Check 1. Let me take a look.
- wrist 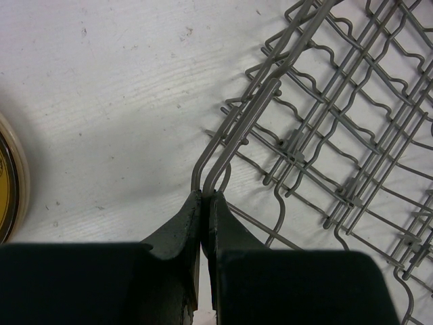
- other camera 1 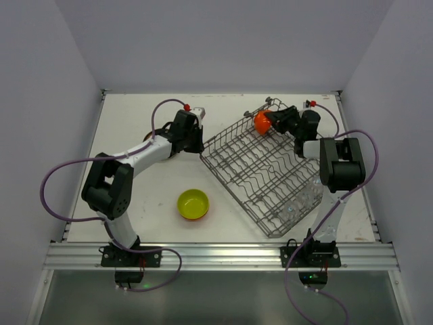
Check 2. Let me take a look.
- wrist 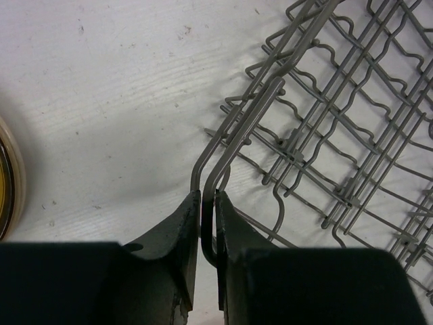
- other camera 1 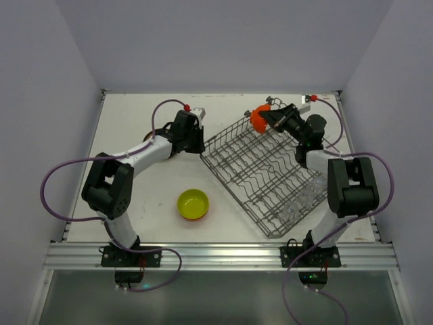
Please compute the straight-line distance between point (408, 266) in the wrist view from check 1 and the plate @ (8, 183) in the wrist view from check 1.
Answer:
about 0.390 metres
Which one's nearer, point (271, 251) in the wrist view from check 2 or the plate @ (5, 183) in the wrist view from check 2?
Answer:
point (271, 251) in the wrist view from check 2
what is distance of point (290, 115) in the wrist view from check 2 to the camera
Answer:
about 0.229 metres
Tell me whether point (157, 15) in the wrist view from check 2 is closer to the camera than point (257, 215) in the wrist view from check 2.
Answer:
yep
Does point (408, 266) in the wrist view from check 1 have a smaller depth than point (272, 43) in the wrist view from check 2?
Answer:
nope
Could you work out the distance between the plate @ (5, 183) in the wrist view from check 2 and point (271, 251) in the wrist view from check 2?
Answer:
about 0.192 metres
